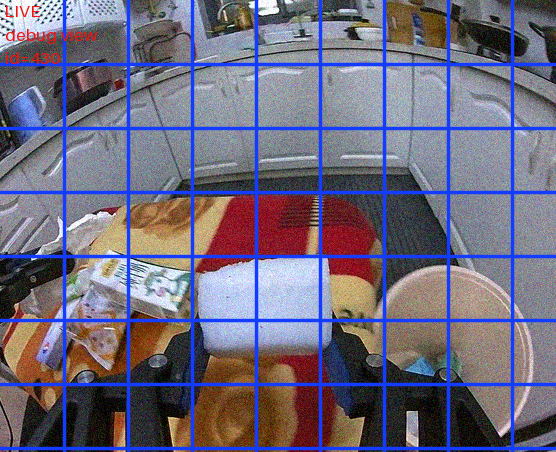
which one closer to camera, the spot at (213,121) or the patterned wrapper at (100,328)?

patterned wrapper at (100,328)

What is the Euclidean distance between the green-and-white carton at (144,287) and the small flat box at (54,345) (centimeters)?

15.7

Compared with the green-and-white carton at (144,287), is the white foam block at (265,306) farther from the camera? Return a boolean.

false

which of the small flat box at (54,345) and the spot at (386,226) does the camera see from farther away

spot at (386,226)

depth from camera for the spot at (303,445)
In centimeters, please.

13.3

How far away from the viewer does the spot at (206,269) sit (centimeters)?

28.5

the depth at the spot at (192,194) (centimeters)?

145.8

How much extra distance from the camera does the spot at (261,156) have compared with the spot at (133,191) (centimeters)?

32.7

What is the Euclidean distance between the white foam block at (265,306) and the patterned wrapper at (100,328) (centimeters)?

21.6

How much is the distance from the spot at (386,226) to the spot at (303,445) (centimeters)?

103.0

